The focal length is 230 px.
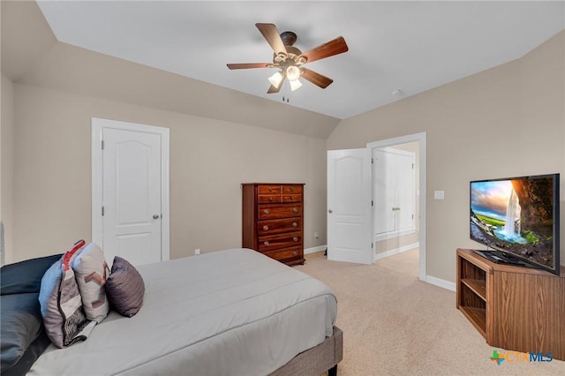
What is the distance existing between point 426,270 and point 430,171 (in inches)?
54.1

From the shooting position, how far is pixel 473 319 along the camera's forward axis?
7.09 feet

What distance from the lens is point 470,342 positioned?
75.2 inches

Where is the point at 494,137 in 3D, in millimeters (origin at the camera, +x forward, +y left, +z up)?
(2559, -2404, 575)

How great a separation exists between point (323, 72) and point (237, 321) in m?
2.69

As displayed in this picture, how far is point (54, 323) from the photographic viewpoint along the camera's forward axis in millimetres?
955

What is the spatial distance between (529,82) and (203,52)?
330 centimetres

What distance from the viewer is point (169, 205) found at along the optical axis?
3215mm

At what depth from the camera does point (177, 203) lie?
3297mm

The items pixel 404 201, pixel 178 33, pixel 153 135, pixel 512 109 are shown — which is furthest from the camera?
pixel 404 201

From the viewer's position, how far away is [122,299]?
3.94ft

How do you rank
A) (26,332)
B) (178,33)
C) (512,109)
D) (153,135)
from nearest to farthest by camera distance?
(26,332), (178,33), (512,109), (153,135)

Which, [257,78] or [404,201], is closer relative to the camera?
[257,78]

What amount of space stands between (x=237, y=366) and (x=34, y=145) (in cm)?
312

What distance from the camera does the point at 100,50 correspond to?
2285mm

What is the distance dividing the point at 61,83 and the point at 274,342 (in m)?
3.37

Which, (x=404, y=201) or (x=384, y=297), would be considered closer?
(x=384, y=297)

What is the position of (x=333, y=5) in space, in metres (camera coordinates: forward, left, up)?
(1.71, -0.38, 1.38)

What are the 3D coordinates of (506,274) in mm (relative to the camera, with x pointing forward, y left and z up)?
(1826, -1809, -696)

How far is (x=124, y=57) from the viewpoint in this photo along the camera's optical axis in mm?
2418

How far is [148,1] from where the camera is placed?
1.68 metres

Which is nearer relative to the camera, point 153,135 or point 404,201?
point 153,135

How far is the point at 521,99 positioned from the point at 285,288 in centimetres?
304
